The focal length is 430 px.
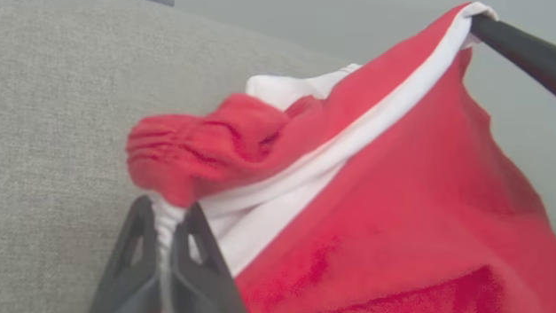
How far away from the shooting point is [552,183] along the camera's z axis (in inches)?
17.86

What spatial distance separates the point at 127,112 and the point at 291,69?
0.521 ft

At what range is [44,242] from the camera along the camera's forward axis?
13.5cm

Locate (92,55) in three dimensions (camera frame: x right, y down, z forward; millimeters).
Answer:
(-97, -54, 219)

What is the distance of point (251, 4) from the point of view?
2.124 ft

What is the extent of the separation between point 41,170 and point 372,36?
681 mm

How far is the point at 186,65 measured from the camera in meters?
0.258

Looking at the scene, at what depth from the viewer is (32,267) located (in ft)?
0.416

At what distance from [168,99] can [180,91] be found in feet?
0.040

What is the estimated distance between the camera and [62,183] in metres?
0.154

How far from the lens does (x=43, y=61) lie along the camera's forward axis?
0.638 feet

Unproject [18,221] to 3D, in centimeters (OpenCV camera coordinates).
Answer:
(-8.8, 2.2, 13.4)

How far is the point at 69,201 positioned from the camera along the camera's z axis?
0.151m

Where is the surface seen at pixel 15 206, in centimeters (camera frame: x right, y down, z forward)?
(-9.1, 1.7, 13.7)

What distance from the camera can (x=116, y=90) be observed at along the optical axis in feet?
0.681
